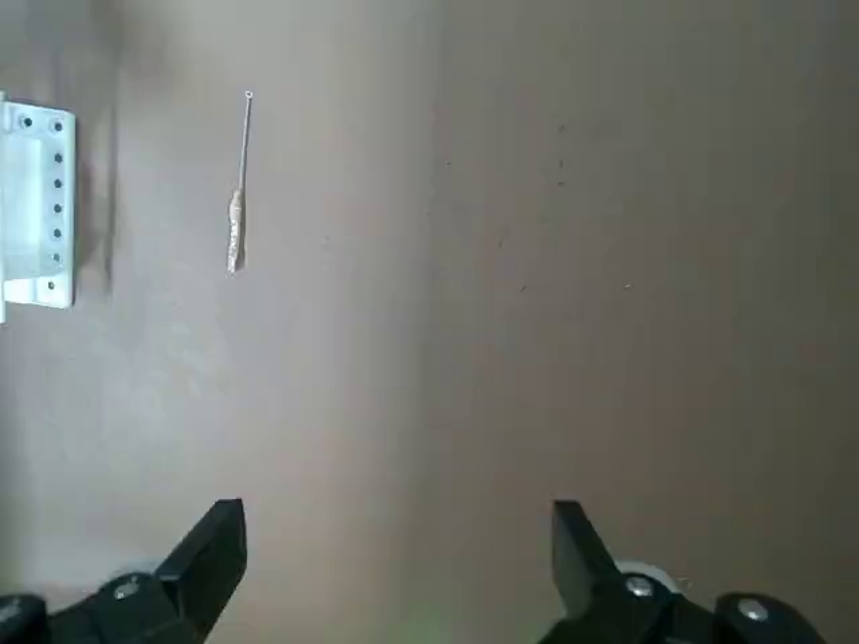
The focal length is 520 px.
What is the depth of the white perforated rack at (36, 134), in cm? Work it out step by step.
True size ≈ 21.5 cm
Edge pixels: (38, 108), (38, 303)
Size in the image = 303 - 108 = 195 px
Depth = focal length * true size / size in the image = 520 * 21.5 / 195 = 57.3 cm
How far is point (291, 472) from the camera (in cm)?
63.2
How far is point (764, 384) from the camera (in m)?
0.580
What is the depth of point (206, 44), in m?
0.549
